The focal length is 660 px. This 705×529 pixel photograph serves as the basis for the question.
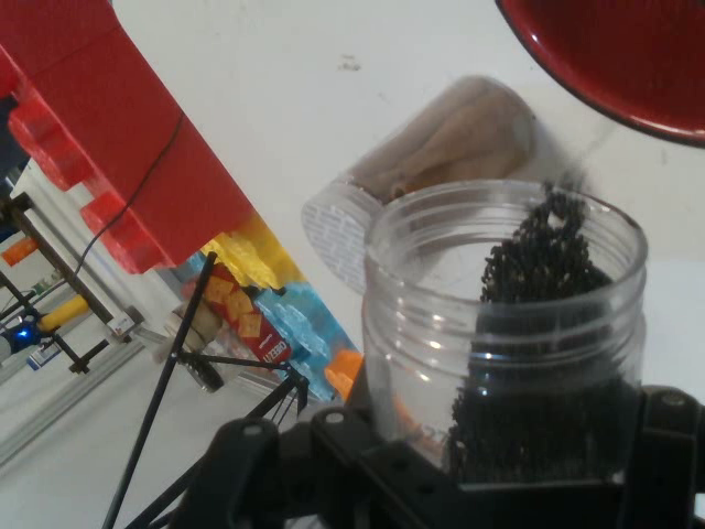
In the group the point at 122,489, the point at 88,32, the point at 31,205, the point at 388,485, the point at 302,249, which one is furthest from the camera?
the point at 31,205

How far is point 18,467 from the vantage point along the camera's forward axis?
7.399ft

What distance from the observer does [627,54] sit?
0.776 ft

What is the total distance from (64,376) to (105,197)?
6.323 feet

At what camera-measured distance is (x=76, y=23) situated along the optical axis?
0.84 metres

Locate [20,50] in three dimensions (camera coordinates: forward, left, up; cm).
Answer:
(81.2, 40.6, 25.7)

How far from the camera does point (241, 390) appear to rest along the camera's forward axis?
1.68 m

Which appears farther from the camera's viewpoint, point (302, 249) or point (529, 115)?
point (302, 249)

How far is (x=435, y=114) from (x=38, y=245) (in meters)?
1.88

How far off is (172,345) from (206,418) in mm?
698

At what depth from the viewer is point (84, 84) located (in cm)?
84.3

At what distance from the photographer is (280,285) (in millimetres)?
998

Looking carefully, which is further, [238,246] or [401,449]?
[238,246]

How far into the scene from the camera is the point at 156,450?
173.3 cm

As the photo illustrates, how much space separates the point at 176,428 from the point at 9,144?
0.98 metres

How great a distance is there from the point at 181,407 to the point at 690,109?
5.892 ft

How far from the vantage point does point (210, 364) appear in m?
1.11

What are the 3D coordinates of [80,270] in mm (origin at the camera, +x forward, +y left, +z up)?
(2026, 833, -24)

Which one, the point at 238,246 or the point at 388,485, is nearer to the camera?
the point at 388,485

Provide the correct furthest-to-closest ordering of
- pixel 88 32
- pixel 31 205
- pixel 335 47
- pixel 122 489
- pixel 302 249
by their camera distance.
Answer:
pixel 31 205, pixel 122 489, pixel 88 32, pixel 302 249, pixel 335 47

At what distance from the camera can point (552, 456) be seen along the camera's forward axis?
0.463ft

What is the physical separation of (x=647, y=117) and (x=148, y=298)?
4.842ft

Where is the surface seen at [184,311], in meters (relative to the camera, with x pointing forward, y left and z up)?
(1.112, 0.287, -0.081)
